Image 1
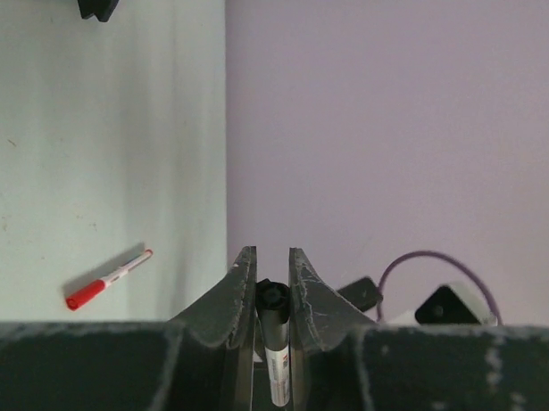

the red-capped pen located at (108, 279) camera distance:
35.1 centimeters.
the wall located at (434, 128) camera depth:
79.7 centimeters.
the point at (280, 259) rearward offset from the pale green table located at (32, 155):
55.5 centimeters.
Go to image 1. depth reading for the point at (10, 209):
25.5 centimeters.
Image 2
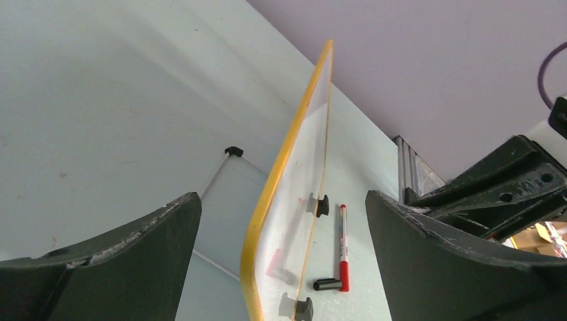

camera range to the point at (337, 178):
52.0 centimeters.
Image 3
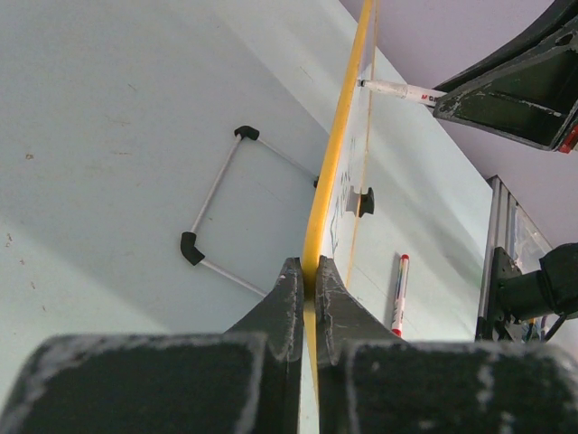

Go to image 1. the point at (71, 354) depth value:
3.3 centimeters.
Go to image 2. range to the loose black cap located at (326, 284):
36.4 centimeters.
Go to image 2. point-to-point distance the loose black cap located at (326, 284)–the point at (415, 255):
29.9 centimeters.
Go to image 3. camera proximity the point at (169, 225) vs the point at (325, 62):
The point at (169, 225).
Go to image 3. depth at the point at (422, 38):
68.1 centimeters.
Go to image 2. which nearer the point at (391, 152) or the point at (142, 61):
The point at (142, 61).
